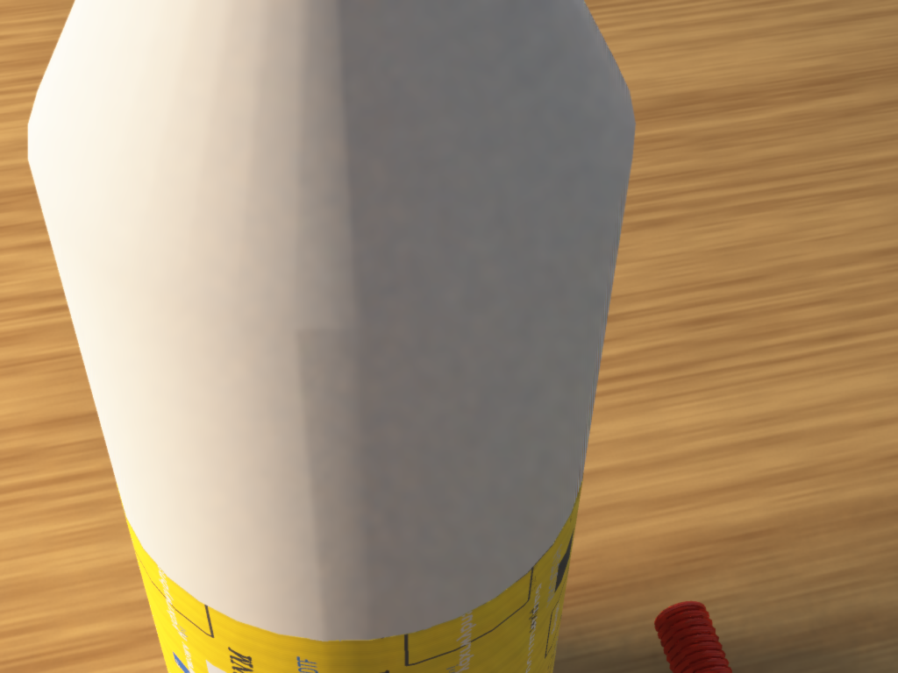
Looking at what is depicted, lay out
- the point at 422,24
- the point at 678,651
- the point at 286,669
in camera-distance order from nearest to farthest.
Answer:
1. the point at 422,24
2. the point at 286,669
3. the point at 678,651

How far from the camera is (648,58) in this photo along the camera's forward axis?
1.951 ft

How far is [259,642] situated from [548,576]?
0.176 feet

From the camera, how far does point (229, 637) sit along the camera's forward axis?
23.6 cm

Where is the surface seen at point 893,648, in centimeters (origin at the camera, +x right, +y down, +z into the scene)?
(13.1, 9.2, 40.4)

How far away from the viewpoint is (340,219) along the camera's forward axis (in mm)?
166

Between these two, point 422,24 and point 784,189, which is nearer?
point 422,24

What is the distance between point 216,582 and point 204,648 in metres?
0.028

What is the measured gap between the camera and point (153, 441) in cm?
20.2

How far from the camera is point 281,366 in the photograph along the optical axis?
0.176 meters

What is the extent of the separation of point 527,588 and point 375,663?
0.098 feet

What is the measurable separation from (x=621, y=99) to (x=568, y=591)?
0.246 meters

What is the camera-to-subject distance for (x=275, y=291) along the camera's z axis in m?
0.169

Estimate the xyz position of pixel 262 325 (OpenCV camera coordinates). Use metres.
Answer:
(-0.023, -0.001, 0.171)

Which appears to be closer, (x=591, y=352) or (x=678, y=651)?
(x=591, y=352)

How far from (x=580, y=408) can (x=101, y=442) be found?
26.7 centimetres

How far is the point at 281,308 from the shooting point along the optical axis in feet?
0.557

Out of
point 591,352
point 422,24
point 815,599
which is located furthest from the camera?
point 815,599

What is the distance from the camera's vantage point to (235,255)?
168 millimetres

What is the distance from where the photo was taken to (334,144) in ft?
0.534

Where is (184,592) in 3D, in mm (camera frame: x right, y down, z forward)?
(-45, 44, 235)

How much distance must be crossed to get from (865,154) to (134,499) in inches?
16.07
